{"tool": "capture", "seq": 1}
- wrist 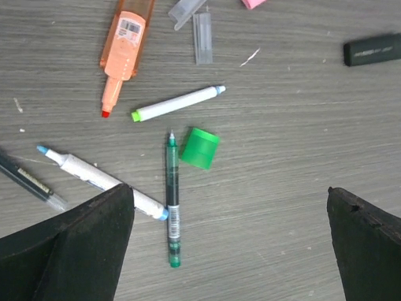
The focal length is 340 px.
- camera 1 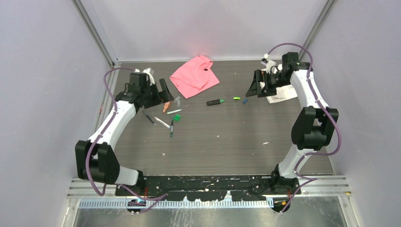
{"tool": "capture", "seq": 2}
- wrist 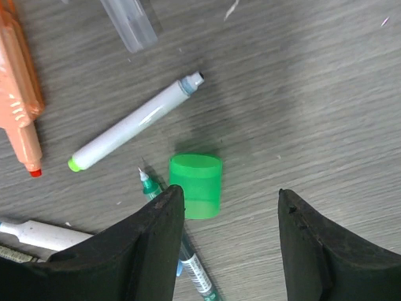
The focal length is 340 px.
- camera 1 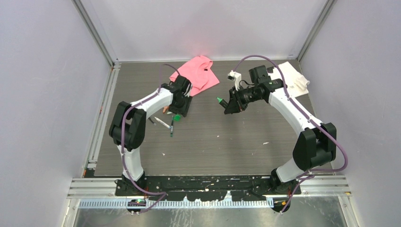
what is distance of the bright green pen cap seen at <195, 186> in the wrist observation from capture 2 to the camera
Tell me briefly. It's roughly 16 cm from the lens.
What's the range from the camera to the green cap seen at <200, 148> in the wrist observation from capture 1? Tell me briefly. I'd estimate 29 cm.
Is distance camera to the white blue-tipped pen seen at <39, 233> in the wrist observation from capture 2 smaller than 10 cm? Nope.
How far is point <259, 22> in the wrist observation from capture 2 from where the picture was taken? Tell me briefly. I'd say 14 cm.
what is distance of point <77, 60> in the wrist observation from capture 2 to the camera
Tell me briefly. About 16 cm from the camera.
